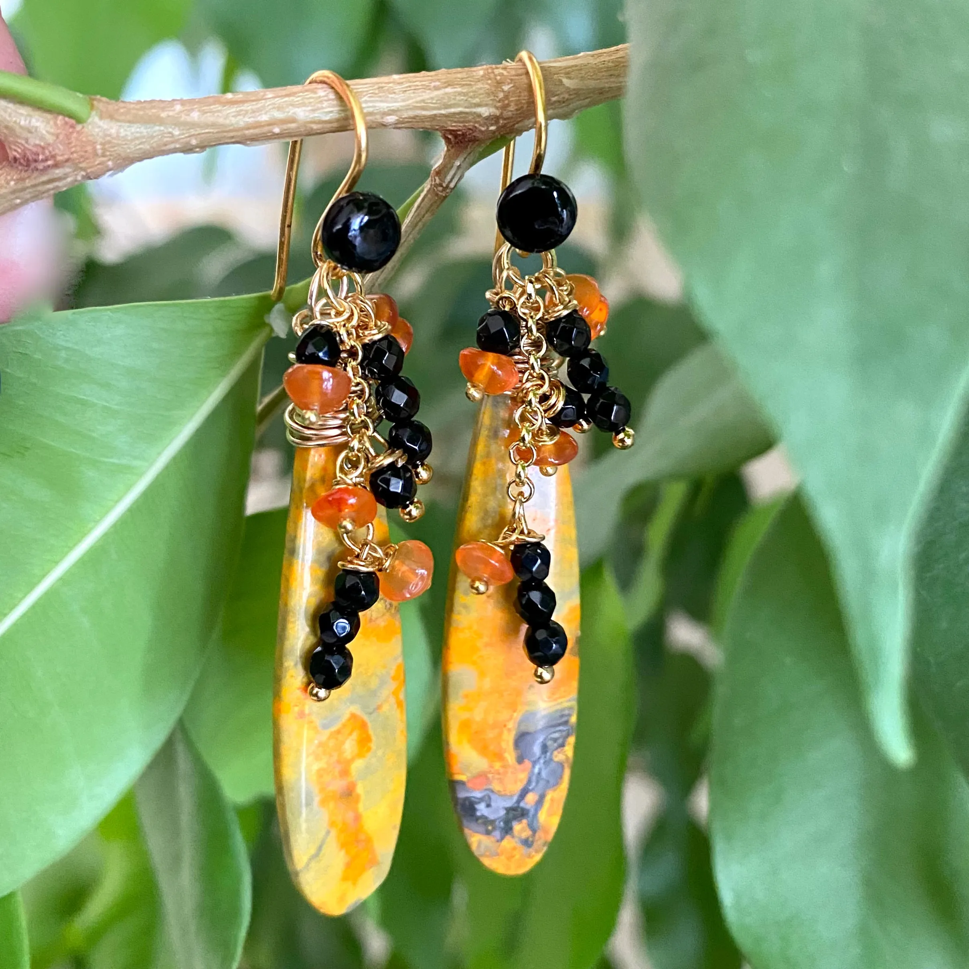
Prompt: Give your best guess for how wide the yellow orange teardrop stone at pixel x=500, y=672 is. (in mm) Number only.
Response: 11

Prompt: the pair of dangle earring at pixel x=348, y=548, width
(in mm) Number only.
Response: 11

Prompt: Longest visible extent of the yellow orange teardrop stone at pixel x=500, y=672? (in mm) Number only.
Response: 39

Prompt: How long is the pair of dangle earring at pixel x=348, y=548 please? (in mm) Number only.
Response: 64

